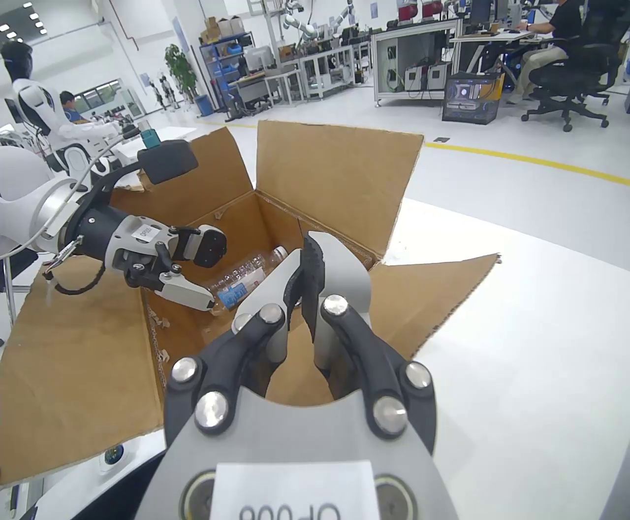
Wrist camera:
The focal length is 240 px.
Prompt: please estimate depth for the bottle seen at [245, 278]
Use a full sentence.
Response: The distance from the camera to the bottle seen at [245, 278] is 43.6 cm.

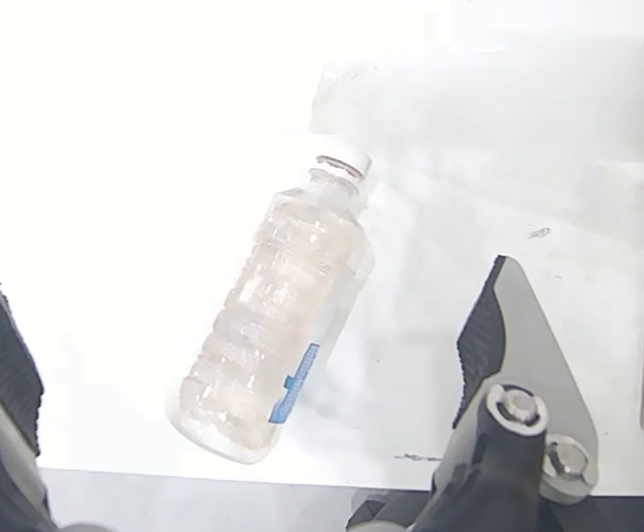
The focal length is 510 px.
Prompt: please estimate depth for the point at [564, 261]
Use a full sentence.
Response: The distance from the camera to the point at [564, 261] is 32.2 cm.

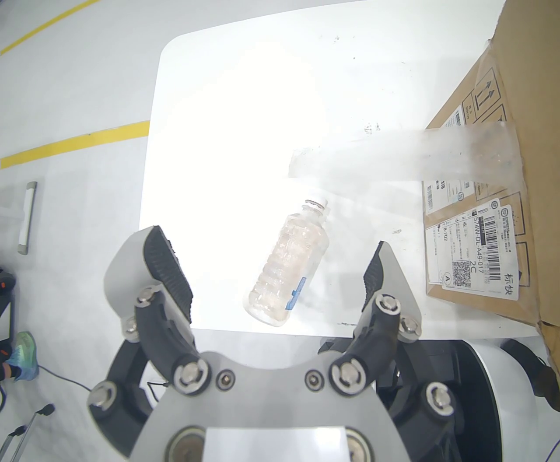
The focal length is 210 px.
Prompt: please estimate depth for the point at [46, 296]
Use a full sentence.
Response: The distance from the camera to the point at [46, 296] is 112.4 cm.

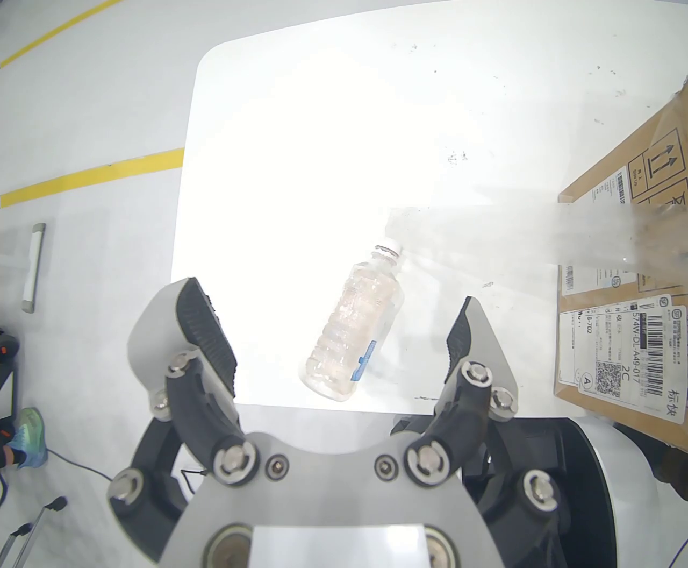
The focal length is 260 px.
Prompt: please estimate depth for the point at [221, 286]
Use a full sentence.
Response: The distance from the camera to the point at [221, 286] is 36.2 cm.

